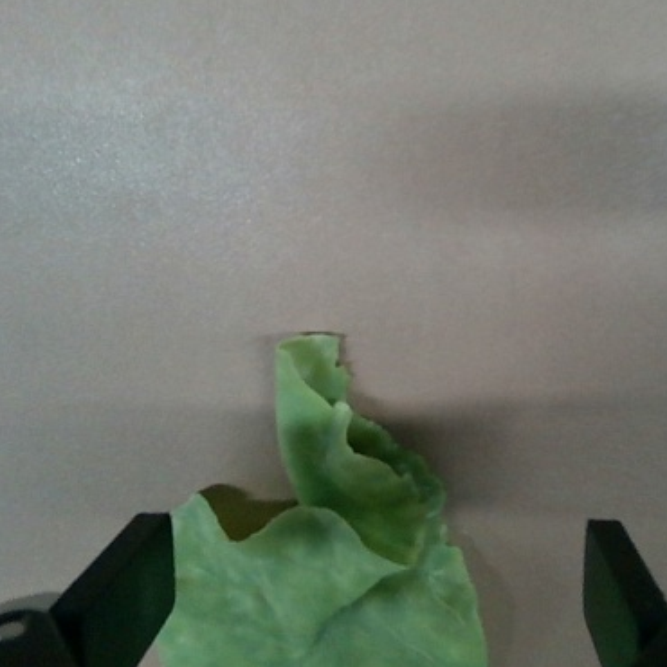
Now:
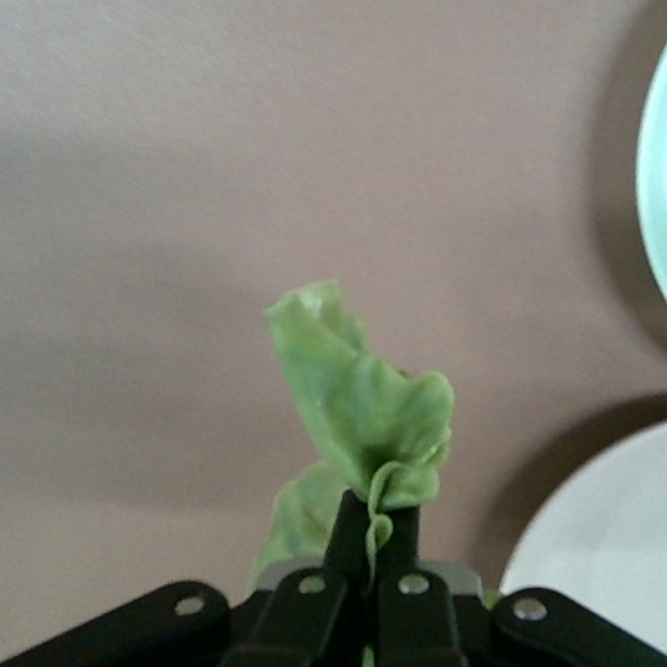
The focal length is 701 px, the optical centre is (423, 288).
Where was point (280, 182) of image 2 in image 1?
out of view
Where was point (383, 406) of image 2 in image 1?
moved
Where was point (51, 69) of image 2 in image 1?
out of view
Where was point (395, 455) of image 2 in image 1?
moved
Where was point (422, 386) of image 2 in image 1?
moved
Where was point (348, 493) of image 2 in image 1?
on the gripper
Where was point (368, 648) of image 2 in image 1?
on the gripper
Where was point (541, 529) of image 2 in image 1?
out of view
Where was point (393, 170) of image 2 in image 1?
out of view
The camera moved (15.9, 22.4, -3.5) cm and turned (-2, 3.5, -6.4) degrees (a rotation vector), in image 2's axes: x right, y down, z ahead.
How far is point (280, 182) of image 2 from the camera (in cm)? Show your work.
Same point in image 1: out of view, so can't triangulate
Depth ≈ 27.0 cm
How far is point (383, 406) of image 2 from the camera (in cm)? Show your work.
Same point in image 1: it moved, so can't triangulate
Depth ≈ 14.3 cm
